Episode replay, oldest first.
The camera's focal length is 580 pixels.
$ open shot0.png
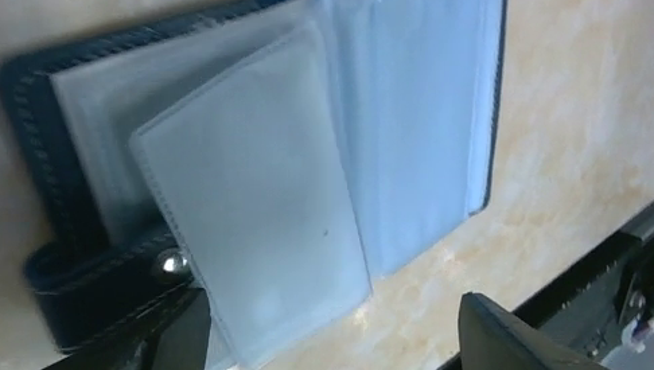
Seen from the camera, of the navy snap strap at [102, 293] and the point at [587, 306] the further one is the point at [587, 306].
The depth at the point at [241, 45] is 0.136 m.
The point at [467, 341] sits 0.136 m from the camera.
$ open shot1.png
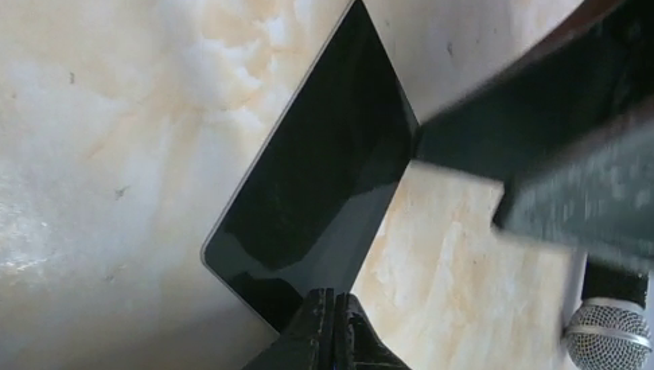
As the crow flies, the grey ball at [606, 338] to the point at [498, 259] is 0.140 m.
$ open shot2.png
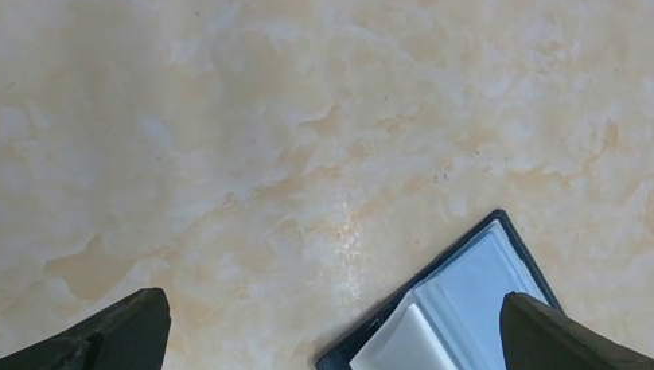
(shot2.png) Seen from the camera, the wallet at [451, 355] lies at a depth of 0.341 m.
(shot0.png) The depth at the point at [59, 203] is 0.122 m.
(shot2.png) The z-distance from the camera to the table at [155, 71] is 0.307 m.
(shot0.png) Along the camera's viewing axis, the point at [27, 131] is 0.113 m out.
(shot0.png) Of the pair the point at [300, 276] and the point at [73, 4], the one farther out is the point at [300, 276].
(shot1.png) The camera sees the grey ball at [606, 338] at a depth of 0.350 m.
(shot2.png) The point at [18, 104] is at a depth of 0.284 m.
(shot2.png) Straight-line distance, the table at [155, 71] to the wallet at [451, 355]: 0.232 m.
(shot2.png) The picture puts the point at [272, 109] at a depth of 0.327 m.
